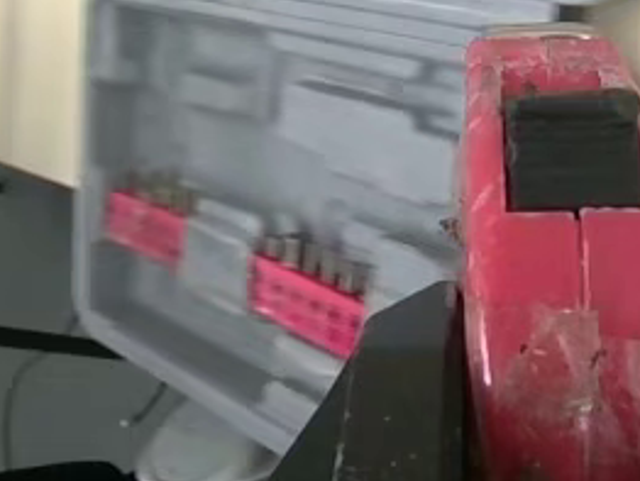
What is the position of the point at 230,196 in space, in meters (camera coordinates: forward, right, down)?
(0.286, -0.025, -0.013)

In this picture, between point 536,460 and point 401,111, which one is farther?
point 401,111

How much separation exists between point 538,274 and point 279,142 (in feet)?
0.69

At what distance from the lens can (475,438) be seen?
7.0cm

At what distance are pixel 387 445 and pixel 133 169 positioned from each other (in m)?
0.27

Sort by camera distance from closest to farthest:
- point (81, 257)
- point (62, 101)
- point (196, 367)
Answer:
point (196, 367)
point (81, 257)
point (62, 101)

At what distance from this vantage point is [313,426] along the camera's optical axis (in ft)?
0.23

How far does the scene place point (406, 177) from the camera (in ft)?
0.73

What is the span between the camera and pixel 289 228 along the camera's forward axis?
26.8 centimetres

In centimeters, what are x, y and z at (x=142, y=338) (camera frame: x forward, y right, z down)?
(31.1, -5.4, 3.1)

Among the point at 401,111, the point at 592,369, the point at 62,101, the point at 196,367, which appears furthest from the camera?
the point at 62,101

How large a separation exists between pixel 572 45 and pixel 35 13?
0.33 m

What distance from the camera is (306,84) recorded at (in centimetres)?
24.5

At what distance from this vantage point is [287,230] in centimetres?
26.9

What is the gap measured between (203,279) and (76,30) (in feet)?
0.42

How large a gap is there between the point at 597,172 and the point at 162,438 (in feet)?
1.34

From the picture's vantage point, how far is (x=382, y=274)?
23.0 cm

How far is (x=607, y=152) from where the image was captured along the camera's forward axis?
73mm

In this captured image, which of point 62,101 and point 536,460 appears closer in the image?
point 536,460

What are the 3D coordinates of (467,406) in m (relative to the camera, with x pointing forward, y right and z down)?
(0.071, 0.011, 0.013)

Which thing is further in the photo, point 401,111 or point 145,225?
point 145,225

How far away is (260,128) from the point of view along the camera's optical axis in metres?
0.28
